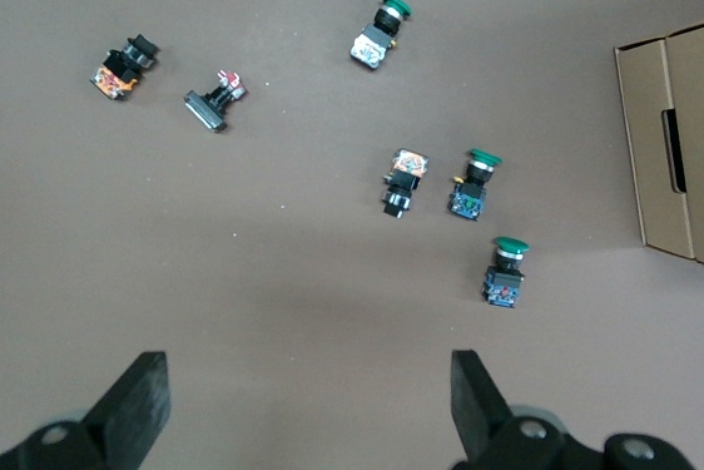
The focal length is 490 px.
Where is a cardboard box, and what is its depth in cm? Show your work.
Location: (679, 78)
Opposite edges: (677, 31), (677, 253)
Span in the image = 253 − 31 = 222 px
Real span ≈ 23.4 cm
Depth = focal length × real span ÷ span in the image = 490 × 23.4 ÷ 222 = 51.6 cm
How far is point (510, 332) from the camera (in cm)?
59.9
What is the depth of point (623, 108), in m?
0.570
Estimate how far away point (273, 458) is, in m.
0.617
